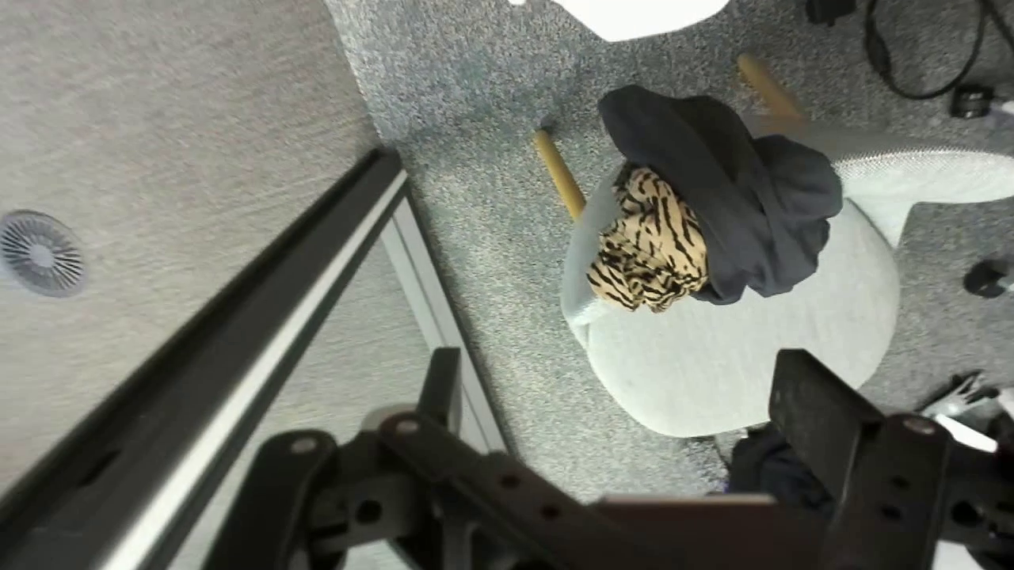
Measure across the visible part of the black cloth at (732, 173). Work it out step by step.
Actual size ~ 18.8 cm
Edge pixels: (693, 97), (792, 287)
Size in the image = sqrt((792 - 693)**2 + (287 - 97)**2) = 214 px
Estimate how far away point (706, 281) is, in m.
0.474
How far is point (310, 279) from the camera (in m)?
0.696
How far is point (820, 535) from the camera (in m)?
0.087
